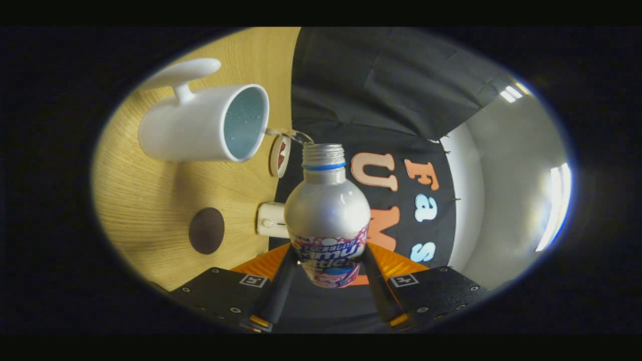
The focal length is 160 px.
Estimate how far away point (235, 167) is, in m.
0.296
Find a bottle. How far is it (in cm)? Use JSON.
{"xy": [326, 213], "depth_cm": 9.8}
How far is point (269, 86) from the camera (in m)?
0.333
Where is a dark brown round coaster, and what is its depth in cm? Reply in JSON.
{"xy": [208, 223], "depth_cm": 20.5}
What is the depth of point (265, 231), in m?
0.478
